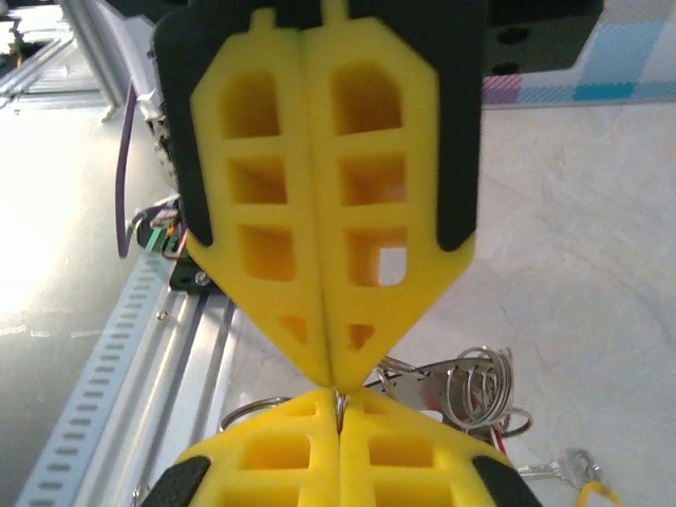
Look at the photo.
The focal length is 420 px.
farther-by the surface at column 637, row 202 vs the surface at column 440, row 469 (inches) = 14.9
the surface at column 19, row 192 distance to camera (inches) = 21.0
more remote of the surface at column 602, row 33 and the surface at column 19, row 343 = surface at column 602, row 33
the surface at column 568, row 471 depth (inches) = 10.6
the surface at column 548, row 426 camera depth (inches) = 11.5
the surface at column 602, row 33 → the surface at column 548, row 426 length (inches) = 22.7
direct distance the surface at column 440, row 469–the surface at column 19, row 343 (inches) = 17.2
